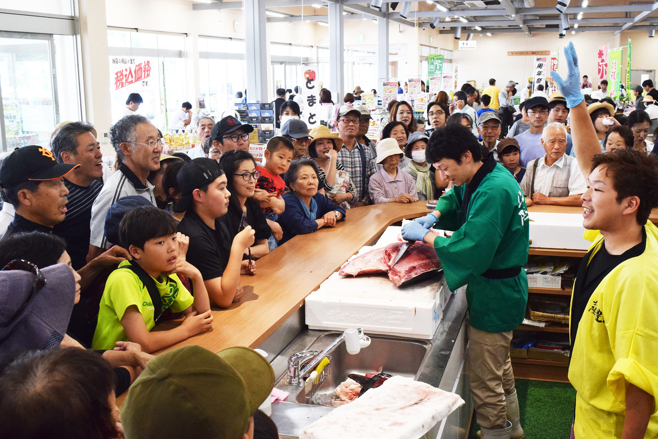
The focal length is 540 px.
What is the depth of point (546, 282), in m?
3.910
